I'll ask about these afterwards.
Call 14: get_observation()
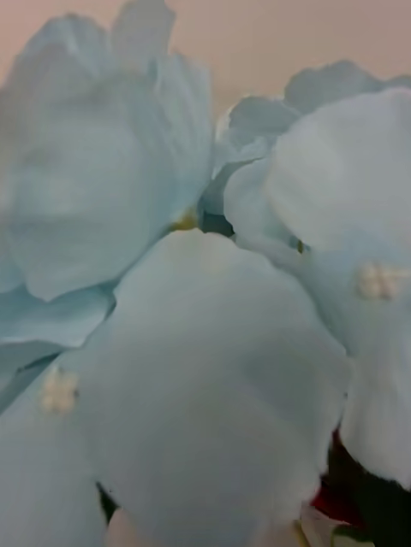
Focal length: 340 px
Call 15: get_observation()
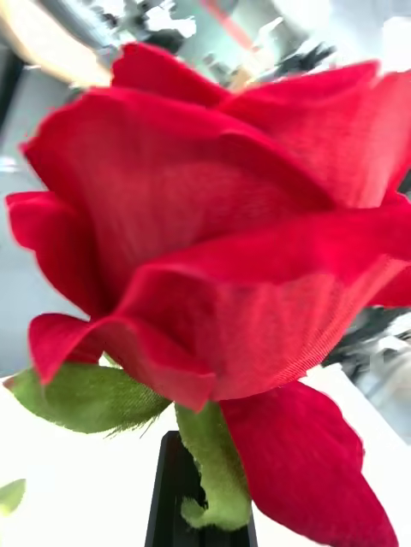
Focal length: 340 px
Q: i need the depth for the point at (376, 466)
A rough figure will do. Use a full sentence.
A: The camera's distance to the point at (376, 466) comes out to 29 inches.
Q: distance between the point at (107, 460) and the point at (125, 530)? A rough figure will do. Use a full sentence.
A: The Euclidean distance from the point at (107, 460) to the point at (125, 530) measures 3 inches.
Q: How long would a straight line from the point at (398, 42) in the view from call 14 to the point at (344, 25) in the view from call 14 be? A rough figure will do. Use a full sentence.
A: The distance separating the point at (398, 42) in the view from call 14 and the point at (344, 25) in the view from call 14 is roughly 1 inch.
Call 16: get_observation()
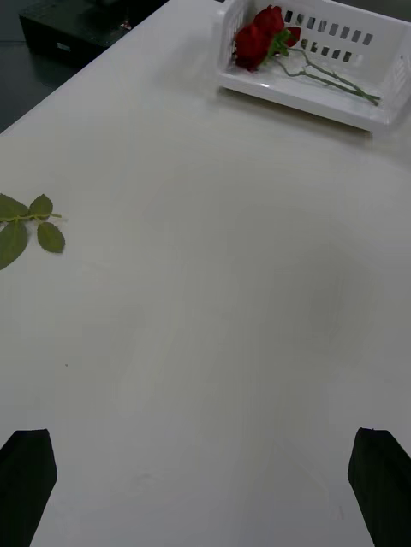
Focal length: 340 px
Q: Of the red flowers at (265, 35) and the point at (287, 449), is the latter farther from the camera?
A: No.
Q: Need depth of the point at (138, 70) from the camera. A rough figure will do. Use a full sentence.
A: Relative to the camera, the point at (138, 70) sits at a depth of 25 inches.
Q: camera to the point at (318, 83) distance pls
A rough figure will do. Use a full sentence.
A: From where the picture was taken, the point at (318, 83) is about 27 inches away.
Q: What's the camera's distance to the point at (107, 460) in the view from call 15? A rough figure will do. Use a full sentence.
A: The point at (107, 460) in the view from call 15 sits 17 inches from the camera.
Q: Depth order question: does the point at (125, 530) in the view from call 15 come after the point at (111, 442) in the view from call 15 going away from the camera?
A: No.
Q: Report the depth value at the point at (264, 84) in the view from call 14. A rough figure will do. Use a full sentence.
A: The z-distance from the camera to the point at (264, 84) in the view from call 14 is 6 inches.
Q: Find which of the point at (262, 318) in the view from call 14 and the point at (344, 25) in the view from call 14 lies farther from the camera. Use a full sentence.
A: Of the point at (262, 318) in the view from call 14 and the point at (344, 25) in the view from call 14, the more distant from the viewpoint is the point at (344, 25) in the view from call 14.
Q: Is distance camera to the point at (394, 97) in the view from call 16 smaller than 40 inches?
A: Yes.
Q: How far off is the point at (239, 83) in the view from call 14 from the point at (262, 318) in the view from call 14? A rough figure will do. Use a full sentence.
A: The vector from the point at (262, 318) in the view from call 14 to the point at (239, 83) in the view from call 14 has a length of 5 inches.
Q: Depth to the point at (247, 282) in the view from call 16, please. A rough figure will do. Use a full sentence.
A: The estimated depth of the point at (247, 282) in the view from call 16 from the camera is 16 inches.
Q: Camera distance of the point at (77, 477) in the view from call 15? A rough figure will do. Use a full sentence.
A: From the lens, the point at (77, 477) in the view from call 15 is about 16 inches away.
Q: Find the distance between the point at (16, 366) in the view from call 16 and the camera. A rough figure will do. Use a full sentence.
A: Along the camera's viewing axis, the point at (16, 366) in the view from call 16 is 13 inches out.
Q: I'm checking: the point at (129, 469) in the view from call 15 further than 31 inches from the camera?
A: No.
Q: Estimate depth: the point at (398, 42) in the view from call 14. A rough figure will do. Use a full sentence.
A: The point at (398, 42) in the view from call 14 has a depth from the camera of 6 inches.
